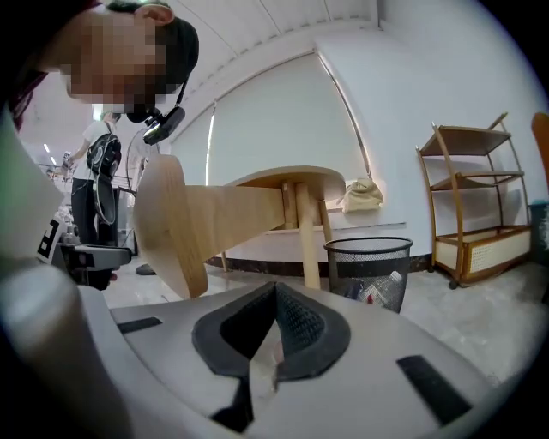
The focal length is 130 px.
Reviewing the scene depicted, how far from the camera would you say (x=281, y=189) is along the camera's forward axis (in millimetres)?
294

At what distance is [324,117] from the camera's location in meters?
0.947

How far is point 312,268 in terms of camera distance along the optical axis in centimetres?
27.8

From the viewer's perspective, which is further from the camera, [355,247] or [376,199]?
[376,199]

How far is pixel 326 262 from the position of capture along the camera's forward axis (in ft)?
2.394

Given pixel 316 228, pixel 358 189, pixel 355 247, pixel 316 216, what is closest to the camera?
pixel 355 247

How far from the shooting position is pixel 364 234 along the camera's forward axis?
0.652 meters

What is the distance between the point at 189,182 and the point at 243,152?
1.168 metres

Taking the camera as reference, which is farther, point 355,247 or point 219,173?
point 219,173

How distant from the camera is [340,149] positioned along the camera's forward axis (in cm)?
89.9

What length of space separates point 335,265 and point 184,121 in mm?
3479

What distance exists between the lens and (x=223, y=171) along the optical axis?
1434 millimetres

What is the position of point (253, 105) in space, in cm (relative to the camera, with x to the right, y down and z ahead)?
(-29.3, -141.0, 130.3)

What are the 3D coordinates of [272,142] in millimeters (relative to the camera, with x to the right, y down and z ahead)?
(-45, -743, 1161)

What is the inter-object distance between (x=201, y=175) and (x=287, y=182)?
1844 millimetres

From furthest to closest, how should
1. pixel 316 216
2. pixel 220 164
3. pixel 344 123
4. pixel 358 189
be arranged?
pixel 220 164, pixel 344 123, pixel 358 189, pixel 316 216

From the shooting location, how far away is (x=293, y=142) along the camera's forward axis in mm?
1066

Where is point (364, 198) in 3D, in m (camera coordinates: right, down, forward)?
(0.453, -0.102, 0.586)

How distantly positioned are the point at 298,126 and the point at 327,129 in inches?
10.82

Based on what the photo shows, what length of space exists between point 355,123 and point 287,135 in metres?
0.614

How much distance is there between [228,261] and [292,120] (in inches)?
57.48

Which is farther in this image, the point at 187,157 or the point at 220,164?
the point at 187,157

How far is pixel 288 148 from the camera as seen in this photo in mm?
1085

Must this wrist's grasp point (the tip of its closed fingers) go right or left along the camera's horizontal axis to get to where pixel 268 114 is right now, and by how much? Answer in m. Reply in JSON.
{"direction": "left", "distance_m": 0.091}

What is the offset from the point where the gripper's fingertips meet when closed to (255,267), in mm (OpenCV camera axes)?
(-161, 325, 849)

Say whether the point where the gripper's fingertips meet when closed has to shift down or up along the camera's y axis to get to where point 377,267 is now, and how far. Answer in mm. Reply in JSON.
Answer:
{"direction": "down", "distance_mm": 48}

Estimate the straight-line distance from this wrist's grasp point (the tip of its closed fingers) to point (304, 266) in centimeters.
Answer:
20.4
